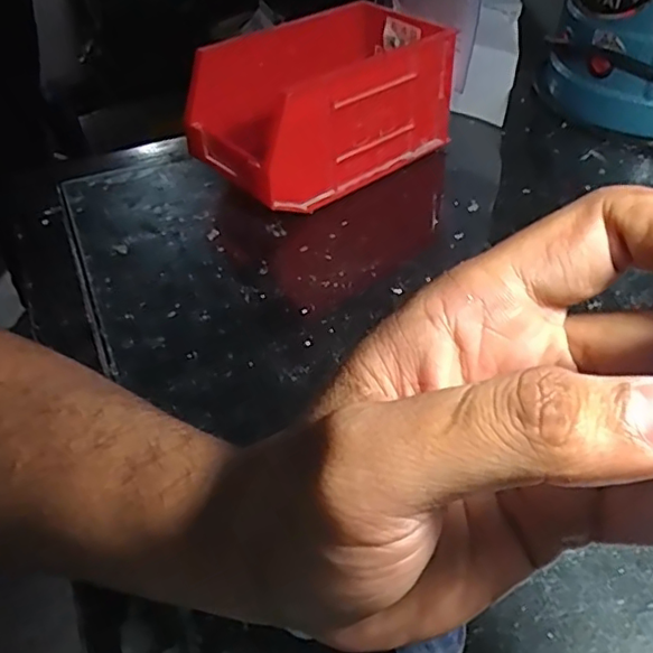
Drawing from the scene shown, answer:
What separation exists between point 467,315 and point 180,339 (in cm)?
23.4

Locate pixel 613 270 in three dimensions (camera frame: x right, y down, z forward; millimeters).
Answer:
(65, -13, 141)

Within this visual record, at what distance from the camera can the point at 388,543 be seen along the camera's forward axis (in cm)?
12.1

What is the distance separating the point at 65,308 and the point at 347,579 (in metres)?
0.300

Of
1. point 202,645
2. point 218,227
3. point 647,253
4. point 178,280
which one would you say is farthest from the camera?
point 218,227

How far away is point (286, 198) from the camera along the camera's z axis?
16.08 inches

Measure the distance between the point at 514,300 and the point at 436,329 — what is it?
1.9 centimetres

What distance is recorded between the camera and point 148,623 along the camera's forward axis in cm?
24.2

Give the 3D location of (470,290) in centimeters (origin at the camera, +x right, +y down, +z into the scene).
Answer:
(3.3, -0.8, 14.2)

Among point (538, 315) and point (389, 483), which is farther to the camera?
point (538, 315)

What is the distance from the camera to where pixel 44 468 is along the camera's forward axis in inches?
8.16

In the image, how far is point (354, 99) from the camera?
1.318 ft

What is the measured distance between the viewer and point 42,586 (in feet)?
3.714

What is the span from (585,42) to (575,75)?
0.033 meters

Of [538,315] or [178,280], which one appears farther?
[178,280]

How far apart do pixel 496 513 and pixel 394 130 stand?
0.338m

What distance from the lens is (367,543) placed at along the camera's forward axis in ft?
0.394

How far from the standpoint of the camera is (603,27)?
0.450 meters

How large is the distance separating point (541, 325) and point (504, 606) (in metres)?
0.137

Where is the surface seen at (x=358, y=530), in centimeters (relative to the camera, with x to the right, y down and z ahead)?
(0.6, 3.8, 11.9)

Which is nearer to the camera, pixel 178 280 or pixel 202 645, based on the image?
pixel 202 645

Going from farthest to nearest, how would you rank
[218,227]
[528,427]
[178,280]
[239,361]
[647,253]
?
[218,227] → [178,280] → [239,361] → [647,253] → [528,427]

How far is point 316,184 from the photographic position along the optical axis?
42.1 centimetres
